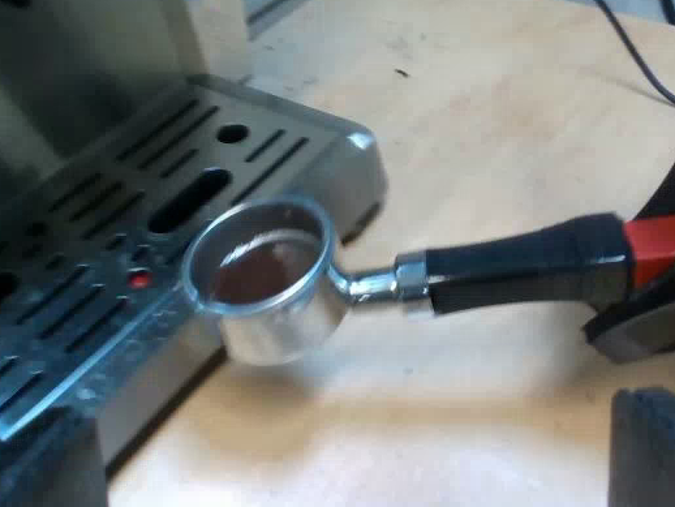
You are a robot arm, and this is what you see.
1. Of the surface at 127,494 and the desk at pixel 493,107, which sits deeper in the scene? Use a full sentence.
Of the surface at 127,494 and the desk at pixel 493,107, the one sitting further away is the desk at pixel 493,107.
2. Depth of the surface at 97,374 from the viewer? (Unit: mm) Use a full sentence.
The surface at 97,374 appears at a camera distance of 323mm.
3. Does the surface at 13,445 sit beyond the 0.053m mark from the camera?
Yes
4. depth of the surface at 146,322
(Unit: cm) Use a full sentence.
The distance from the camera to the surface at 146,322 is 34.3cm.
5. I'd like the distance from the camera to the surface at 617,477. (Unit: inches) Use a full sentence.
The range from the camera to the surface at 617,477 is 4.6in.
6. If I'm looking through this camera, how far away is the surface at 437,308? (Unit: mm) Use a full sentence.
The camera sees the surface at 437,308 at a depth of 292mm.
